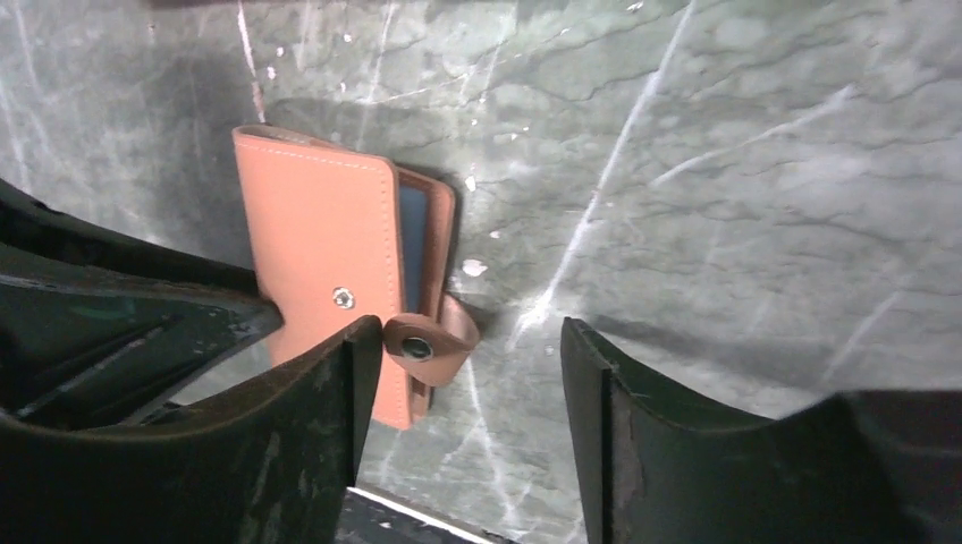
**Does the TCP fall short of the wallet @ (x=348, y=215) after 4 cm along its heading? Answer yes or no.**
no

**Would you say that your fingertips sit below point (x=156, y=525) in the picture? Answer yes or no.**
no

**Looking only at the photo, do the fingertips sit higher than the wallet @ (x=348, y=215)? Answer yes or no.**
no

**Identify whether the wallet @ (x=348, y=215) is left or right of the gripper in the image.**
left

